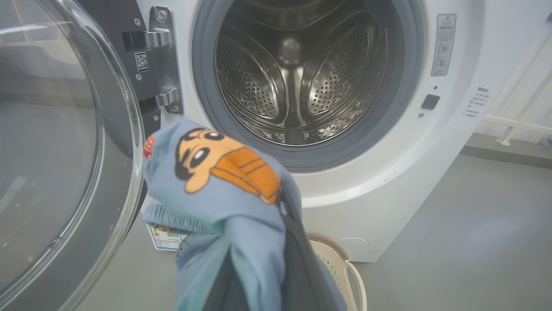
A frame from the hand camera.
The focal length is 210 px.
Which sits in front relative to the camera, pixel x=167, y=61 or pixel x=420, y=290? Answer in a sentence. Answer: I'd say pixel x=167, y=61.
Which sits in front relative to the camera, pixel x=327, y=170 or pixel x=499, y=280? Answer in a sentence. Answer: I'd say pixel x=327, y=170.
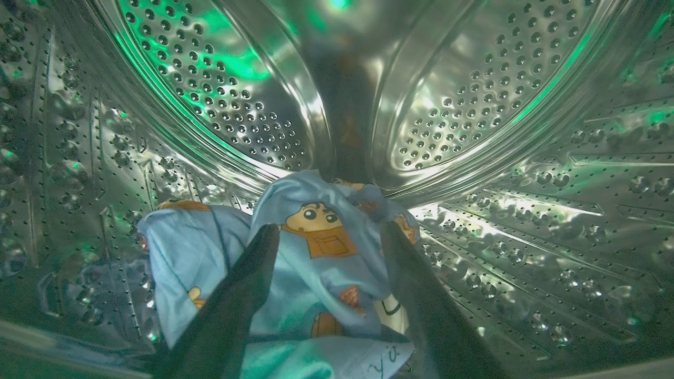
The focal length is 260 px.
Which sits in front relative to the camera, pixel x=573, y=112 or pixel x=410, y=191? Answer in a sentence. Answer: I'd say pixel x=573, y=112.
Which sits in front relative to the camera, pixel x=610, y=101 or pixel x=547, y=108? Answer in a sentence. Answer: I'd say pixel x=610, y=101.
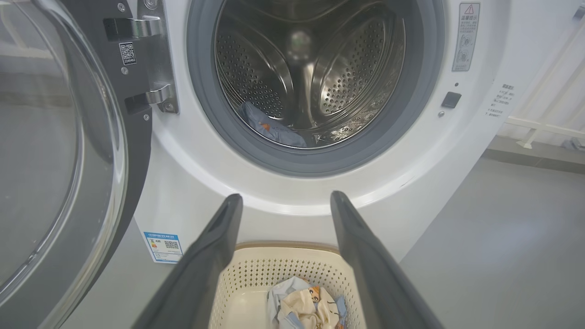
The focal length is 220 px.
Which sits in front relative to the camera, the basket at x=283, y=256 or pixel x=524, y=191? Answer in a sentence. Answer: I'd say the basket at x=283, y=256.
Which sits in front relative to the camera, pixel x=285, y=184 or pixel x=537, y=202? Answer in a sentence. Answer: I'd say pixel x=285, y=184.
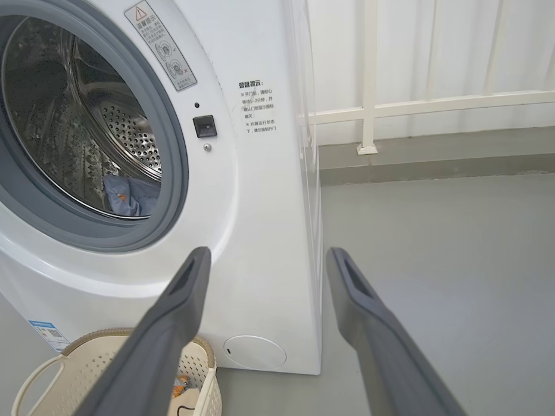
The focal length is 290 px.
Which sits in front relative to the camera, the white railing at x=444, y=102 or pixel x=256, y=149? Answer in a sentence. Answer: I'd say pixel x=256, y=149.
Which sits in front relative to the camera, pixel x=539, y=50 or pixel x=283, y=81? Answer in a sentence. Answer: I'd say pixel x=283, y=81.
